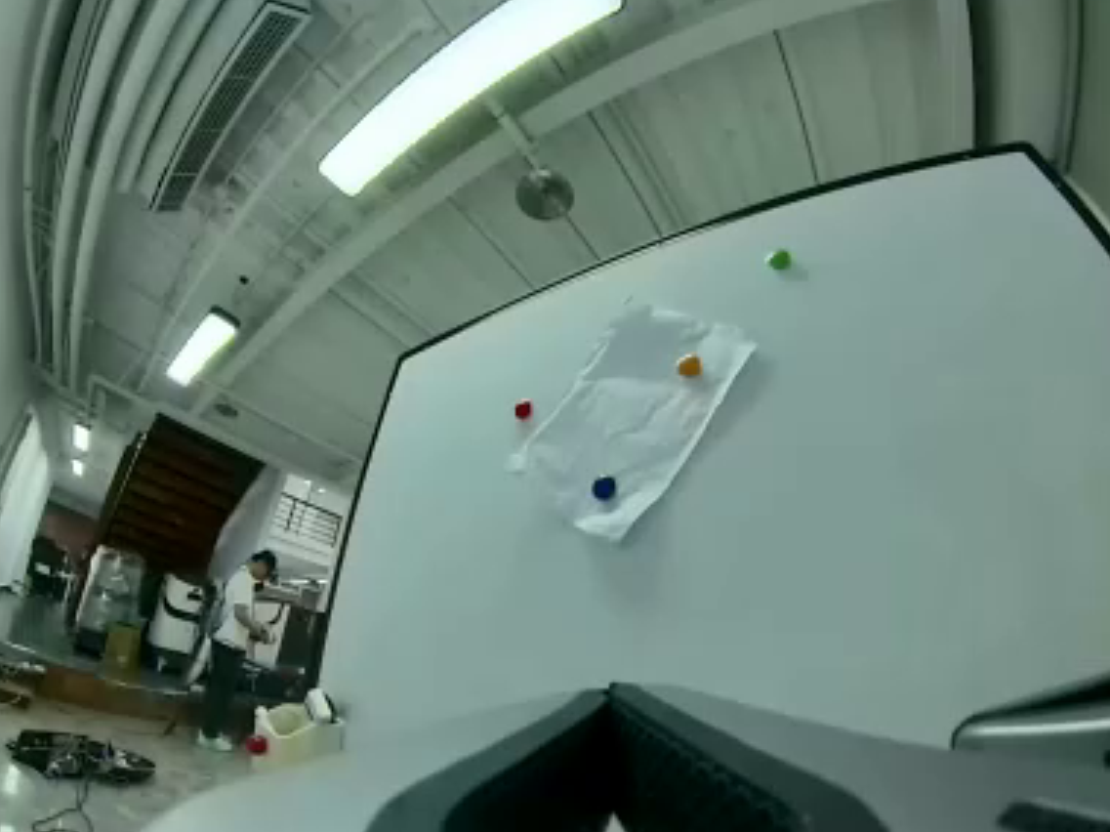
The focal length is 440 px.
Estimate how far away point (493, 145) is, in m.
1.350
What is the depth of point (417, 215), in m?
1.643
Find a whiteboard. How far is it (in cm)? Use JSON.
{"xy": [929, 508], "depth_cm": 33.2}
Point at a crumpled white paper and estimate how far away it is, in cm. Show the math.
Position in the image: (637, 414)
Opposite edges: (558, 512), (705, 319)
Span in the image = sqrt((705 - 558)^2 + (512 - 319)^2) = 243 px
Real span: about 30.5 cm
Depth = focal length * real span / span in the image = 440 * 30.5 / 243 = 55.2 cm
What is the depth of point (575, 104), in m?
1.219
